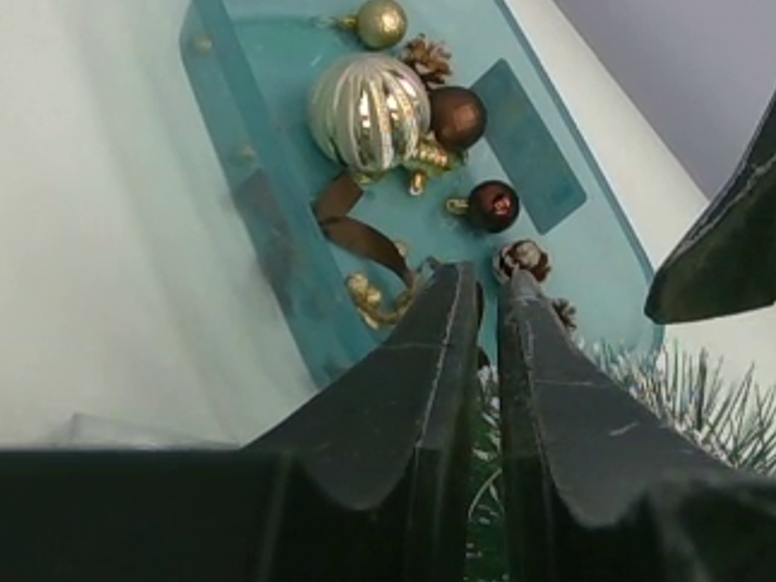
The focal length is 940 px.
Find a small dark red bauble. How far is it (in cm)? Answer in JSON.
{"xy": [493, 200], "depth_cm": 64.5}
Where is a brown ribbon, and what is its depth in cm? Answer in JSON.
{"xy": [349, 232], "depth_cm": 57.9}
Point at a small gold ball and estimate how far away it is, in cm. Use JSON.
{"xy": [380, 15], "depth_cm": 68.5}
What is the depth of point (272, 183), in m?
0.493
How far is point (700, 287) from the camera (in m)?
0.235
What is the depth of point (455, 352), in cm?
11.1
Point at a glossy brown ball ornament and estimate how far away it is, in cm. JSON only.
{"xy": [460, 116], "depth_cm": 65.9}
